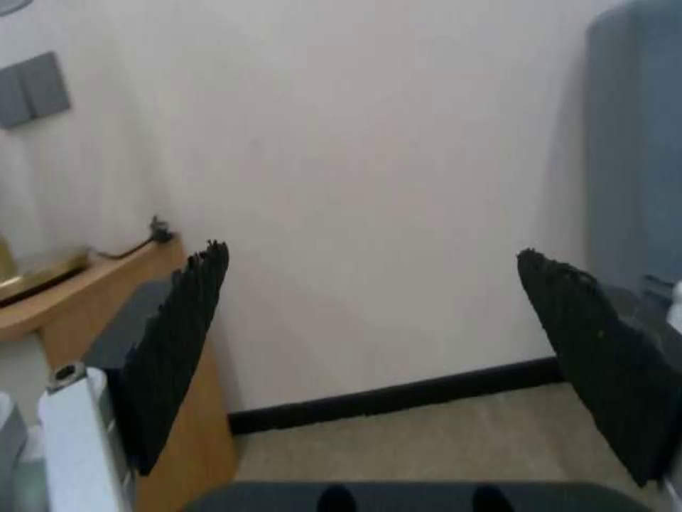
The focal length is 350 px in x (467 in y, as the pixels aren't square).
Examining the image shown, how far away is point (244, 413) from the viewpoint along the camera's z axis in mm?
898

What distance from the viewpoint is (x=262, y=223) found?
0.789m

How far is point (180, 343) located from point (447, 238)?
0.720 metres

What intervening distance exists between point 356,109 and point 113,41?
1.749 ft

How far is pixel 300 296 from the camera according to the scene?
2.687 feet

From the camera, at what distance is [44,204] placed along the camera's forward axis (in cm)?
82.2

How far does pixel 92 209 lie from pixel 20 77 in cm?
24.8

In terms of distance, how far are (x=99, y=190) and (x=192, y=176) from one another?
0.234 metres

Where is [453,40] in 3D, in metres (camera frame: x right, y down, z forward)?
(0.217, -0.314, 0.671)

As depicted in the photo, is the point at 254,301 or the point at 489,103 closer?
the point at 489,103

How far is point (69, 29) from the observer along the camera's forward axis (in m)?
0.736

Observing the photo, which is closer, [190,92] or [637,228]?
[637,228]

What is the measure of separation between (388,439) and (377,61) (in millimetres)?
615

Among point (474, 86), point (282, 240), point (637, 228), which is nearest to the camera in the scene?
point (637, 228)

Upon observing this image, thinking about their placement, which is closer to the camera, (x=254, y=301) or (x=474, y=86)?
(x=474, y=86)

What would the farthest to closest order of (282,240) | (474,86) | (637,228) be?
(282,240) → (474,86) → (637,228)

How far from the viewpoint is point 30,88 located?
766 mm

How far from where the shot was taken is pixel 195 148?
76.5cm

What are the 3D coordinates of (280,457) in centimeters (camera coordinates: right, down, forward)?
(-14.7, 35.8, 81.6)

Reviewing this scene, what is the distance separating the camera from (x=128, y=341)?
0.080 meters

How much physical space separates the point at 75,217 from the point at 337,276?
63.8 cm

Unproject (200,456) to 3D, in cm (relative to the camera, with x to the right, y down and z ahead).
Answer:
(-28.4, 30.1, 68.8)

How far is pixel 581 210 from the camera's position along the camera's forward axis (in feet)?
2.350
